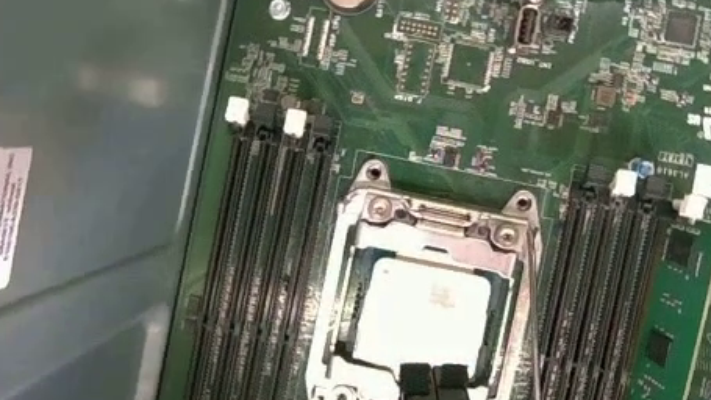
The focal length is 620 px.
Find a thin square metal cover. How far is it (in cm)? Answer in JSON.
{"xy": [425, 313], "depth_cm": 22.0}
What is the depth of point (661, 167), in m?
0.23
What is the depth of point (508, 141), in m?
0.23
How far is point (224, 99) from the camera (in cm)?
22.9
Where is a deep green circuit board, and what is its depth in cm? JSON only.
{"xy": [474, 117], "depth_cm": 22.8}
